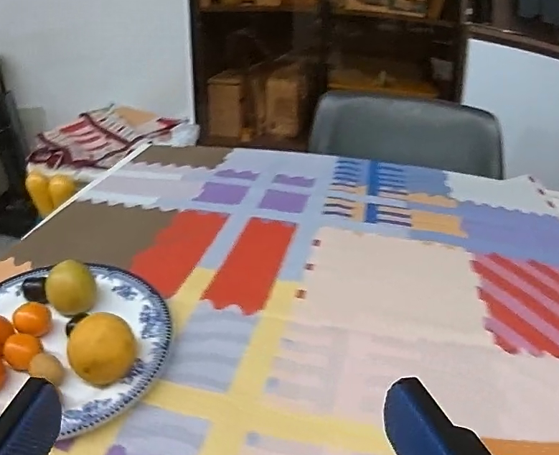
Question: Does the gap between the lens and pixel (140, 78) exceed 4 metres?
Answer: no

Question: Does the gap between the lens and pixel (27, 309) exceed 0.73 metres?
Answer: no

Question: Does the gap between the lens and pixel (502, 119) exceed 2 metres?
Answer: no

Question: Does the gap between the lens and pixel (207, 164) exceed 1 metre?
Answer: no

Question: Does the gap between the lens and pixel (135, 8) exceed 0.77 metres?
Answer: yes

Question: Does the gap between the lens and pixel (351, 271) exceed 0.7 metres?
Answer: no

